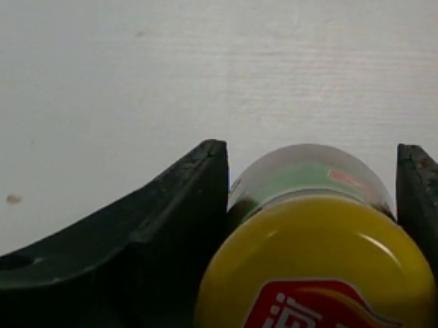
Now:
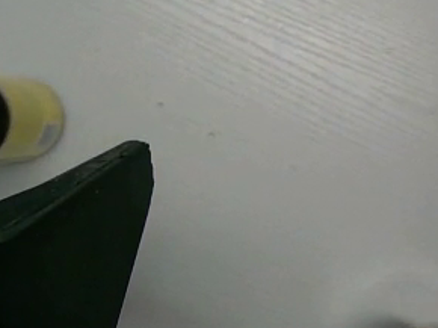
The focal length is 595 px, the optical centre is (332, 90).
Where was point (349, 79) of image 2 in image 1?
hidden
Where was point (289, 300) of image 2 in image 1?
out of view
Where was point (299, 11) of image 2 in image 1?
hidden
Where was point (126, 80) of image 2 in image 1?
out of view
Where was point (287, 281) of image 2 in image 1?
out of view
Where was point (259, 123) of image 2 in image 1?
hidden
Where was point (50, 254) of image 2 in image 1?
on the gripper
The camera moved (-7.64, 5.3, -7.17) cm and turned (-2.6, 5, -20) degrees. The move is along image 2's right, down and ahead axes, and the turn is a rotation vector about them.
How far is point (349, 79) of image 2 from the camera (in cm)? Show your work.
Same point in image 1: hidden, so can't triangulate
Estimated depth ≈ 37.3 cm
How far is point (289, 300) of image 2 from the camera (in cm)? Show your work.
Same point in image 1: out of view, so can't triangulate
Estimated depth ≈ 35.7 cm
